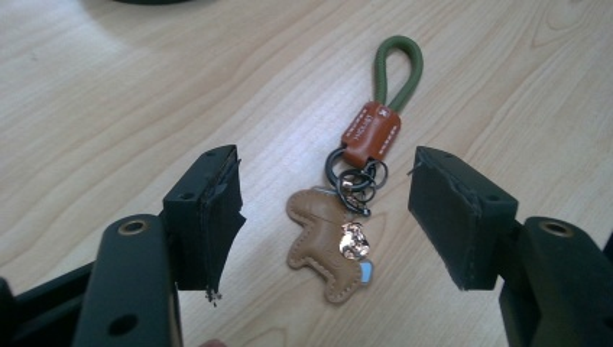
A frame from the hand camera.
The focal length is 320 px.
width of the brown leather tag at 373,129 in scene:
24 millimeters
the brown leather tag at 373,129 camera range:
176 millimeters
